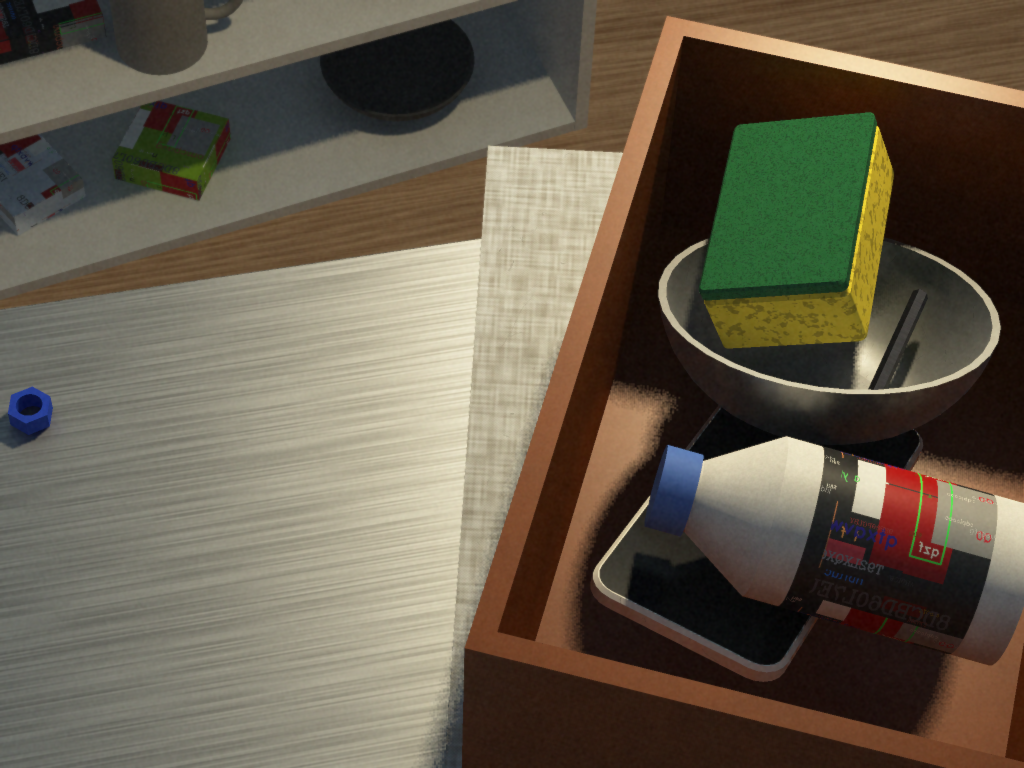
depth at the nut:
98.9 cm
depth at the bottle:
82.4 cm
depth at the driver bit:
93.5 cm
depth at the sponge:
91.0 cm
